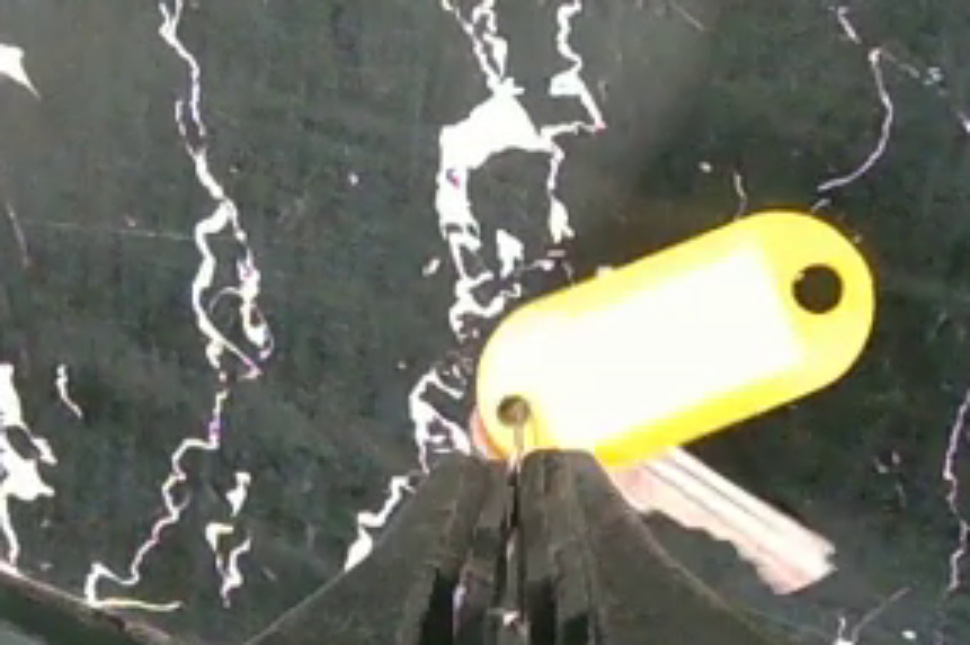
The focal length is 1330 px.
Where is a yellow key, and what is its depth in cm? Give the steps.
Location: (738, 319)
Edge pixels: (477, 425), (866, 270)
Size in the image = sqrt((866 - 477)^2 + (425 - 270)^2) = 419 px
True size ≈ 5.0 cm
Distance from the camera = focal length * true size / size in the image = 1330 * 5.0 / 419 = 15.9 cm
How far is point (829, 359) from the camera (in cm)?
15.5
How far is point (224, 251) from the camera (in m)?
0.191
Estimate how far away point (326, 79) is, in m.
0.174
